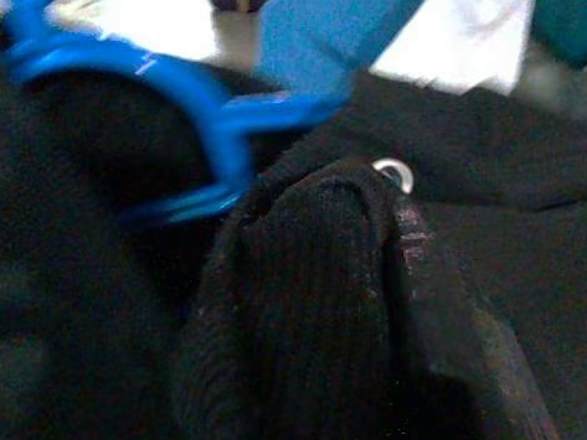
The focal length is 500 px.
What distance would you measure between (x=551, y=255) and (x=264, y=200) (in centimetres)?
6.2

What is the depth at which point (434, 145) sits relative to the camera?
0.113 meters

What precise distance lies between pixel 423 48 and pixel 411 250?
0.516 metres

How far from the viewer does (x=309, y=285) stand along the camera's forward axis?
0.219 feet

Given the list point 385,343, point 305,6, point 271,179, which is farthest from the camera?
point 305,6

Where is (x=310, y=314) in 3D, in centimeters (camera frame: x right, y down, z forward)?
(0.2, 1.2, 6.4)

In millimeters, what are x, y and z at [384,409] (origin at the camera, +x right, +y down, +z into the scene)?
(11, 23, 60)

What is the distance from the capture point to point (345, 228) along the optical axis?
7.1 cm

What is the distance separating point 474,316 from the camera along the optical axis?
6.4 cm

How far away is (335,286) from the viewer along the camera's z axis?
0.066 m

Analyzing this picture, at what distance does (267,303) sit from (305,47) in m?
0.628

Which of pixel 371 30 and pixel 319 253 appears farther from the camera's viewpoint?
pixel 371 30

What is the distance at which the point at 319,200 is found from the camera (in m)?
0.076

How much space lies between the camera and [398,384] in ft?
0.205

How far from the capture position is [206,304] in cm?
6.6

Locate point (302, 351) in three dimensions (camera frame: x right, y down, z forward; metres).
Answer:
(0.001, 0.016, 0.062)

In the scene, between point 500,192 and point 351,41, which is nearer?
point 500,192

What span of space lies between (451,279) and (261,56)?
0.573m

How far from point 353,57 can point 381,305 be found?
68.7 cm

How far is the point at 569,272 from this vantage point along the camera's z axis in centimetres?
10.2

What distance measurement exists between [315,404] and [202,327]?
1.7 cm

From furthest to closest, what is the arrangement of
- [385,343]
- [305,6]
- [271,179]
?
[305,6]
[271,179]
[385,343]

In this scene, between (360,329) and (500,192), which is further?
(500,192)
